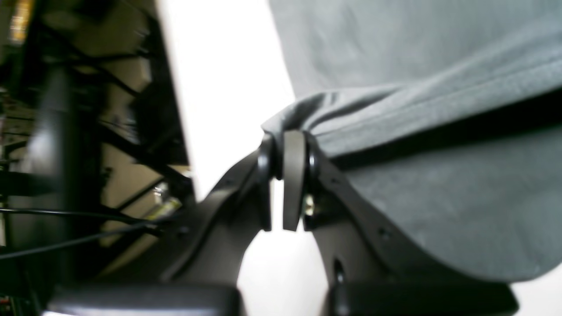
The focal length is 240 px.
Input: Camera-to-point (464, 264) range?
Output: 5.0 in
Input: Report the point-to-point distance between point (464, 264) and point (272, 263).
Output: 5.7 in
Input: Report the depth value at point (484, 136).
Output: 4.8 in
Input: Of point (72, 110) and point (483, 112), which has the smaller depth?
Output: point (483, 112)
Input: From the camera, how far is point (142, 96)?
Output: 36.7 in
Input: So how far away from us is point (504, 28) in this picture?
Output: 5.0 in
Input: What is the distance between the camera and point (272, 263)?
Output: 8.5 in
